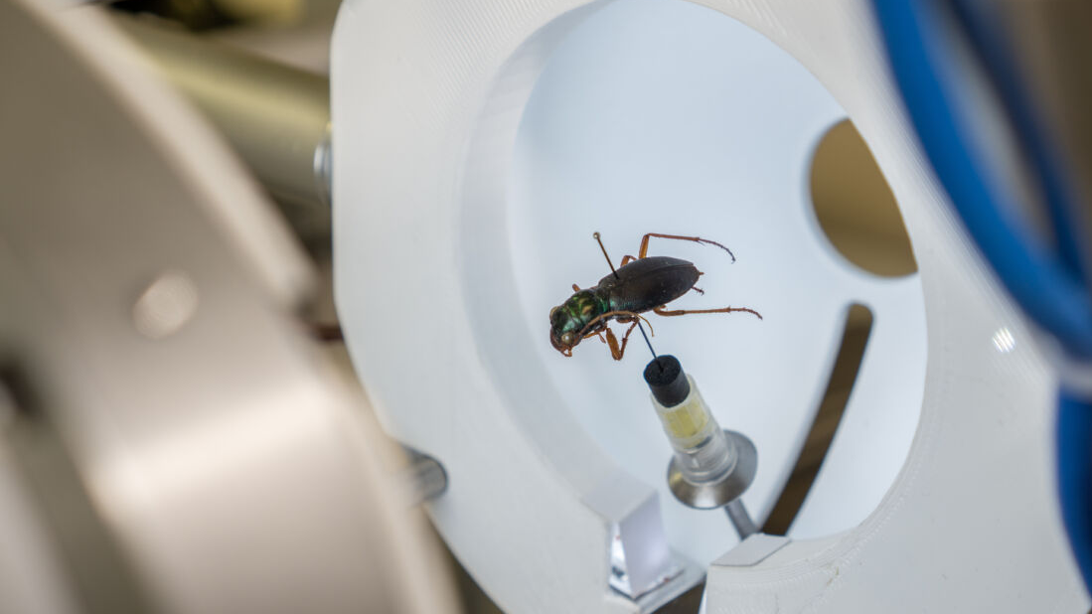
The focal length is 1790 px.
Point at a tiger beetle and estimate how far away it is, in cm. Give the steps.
Pixel: (630, 297)
Opposite edges: (550, 333), (731, 251)
Apparent size = sqrt((731 - 550)^2 + (333 - 251)^2) = 199 px
Real size: about 2.4 cm
Distance = focal length * real size / apparent size = 1790 * 2.4 / 199 = 21.6 cm
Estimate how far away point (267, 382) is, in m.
0.129
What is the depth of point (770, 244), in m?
0.237
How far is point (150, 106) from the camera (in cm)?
13.0
